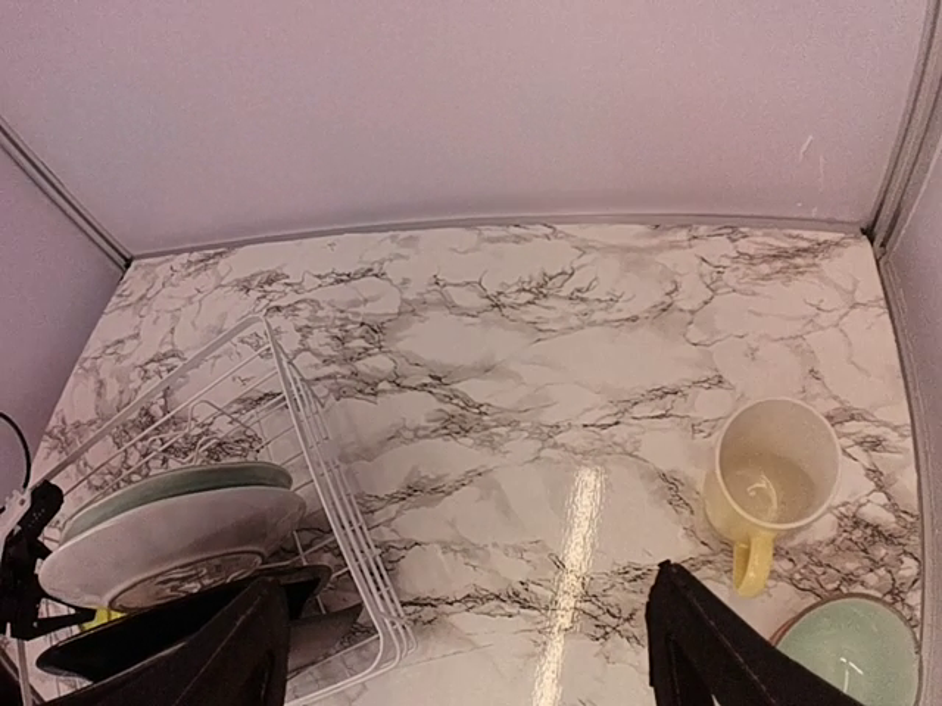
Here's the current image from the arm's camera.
are your jaws right of the lime-green bowl seen at (851, 640)?
nope
Express, in the camera's frame, the shift needed to bring the lime-green bowl seen at (851, 640) to the location of the whitish plate seen at (165, 550): left/right, up/down, forward/back. (in millimeters)
left by 410 mm / up by 60 mm / forward by 38 mm
The gripper should back off from the mug seen at (770, 484); which way should it move sideways?
left
